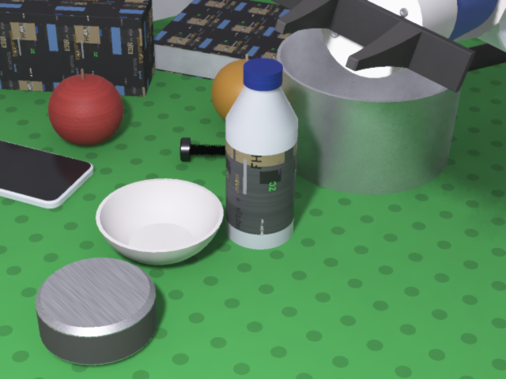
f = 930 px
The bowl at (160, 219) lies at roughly 0.785 metres from the camera.
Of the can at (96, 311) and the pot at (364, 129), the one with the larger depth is the pot.
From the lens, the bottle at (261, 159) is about 0.714 metres away.
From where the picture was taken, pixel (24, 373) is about 0.642 metres away.
